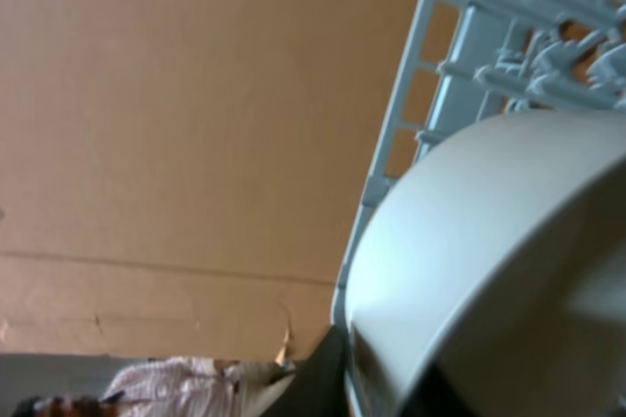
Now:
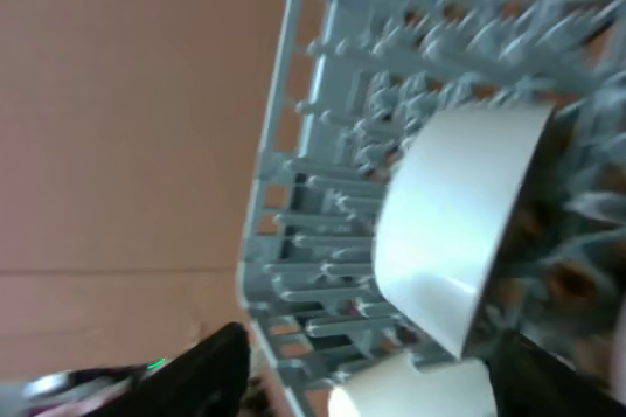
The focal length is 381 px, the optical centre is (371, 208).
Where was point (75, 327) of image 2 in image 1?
[183, 316]
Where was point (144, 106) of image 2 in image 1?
[260, 116]
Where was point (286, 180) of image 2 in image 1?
hidden
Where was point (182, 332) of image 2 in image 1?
[273, 334]
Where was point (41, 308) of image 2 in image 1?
[158, 295]
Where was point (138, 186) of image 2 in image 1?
[248, 193]
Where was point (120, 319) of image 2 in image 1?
[221, 314]
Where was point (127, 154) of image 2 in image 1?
[241, 162]
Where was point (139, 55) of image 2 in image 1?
[261, 66]
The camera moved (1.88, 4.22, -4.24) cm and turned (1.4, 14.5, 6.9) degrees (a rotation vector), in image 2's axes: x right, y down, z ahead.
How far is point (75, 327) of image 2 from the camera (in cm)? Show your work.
In image 1: (183, 316)
Lens distortion: small
With the camera's turn undone = (183, 316) rotated by (-1.4, -14.5, -6.9) degrees = (59, 379)
Shift in y = 379 − 327 = 52 px
Pixels from centre = 379 − 208 = 171 px
Depth = (focal length × move down − pixels from centre × move ahead) ÷ shift = (381 × 4.22 − 171 × (-4.24)) ÷ 52 = (1607.82 − (-725.04)) ÷ 52 = 2332.86 ÷ 52 = 44.9 cm
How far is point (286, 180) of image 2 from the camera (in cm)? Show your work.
In image 1: hidden, so can't triangulate
Estimated depth ≈ 41.7 cm
